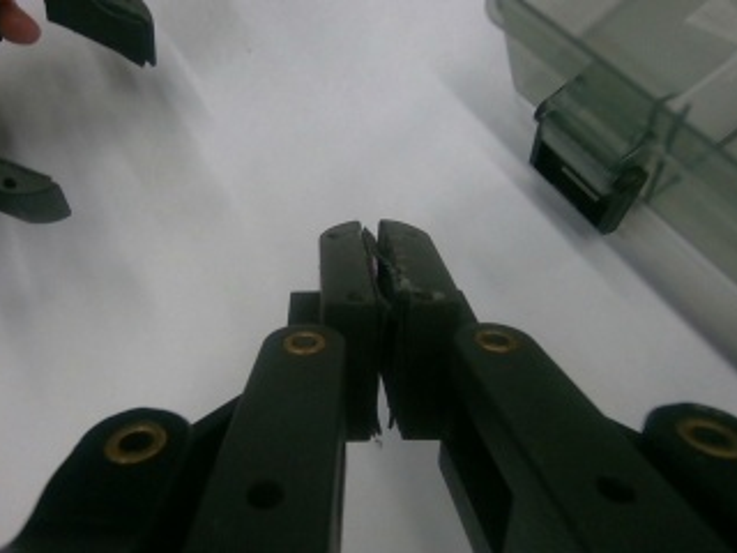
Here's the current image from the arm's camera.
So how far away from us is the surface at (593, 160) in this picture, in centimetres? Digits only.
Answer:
10.4
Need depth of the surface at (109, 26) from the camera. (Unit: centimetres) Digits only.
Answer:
16.4
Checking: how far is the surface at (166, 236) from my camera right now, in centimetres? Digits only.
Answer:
17.8
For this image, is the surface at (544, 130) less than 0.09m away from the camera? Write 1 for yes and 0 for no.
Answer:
0
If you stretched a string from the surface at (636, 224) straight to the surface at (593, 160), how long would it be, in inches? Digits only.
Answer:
1.2
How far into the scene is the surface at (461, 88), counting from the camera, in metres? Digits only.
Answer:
0.150
